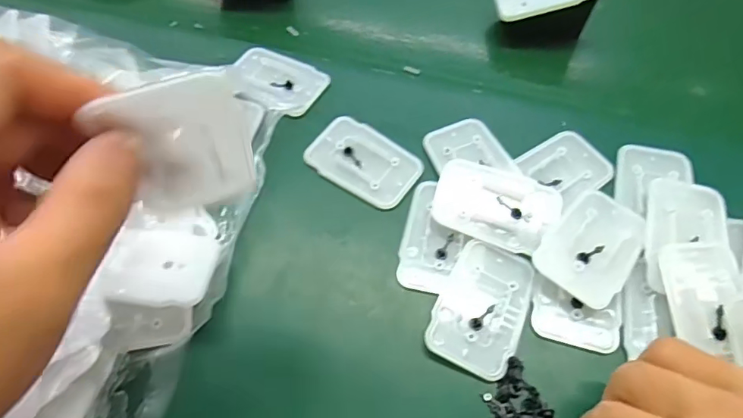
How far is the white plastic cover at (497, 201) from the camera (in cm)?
27.8
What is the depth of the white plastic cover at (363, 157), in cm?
30.3
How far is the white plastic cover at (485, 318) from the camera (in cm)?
25.5
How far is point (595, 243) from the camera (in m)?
0.261
